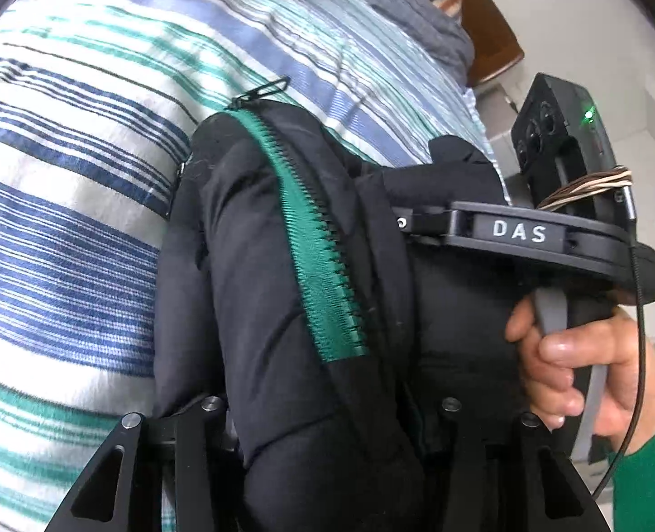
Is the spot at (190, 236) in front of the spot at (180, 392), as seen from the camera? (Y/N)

N

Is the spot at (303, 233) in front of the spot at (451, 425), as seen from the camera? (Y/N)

N

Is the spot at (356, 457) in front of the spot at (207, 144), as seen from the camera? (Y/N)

Y

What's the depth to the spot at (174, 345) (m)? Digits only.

0.09

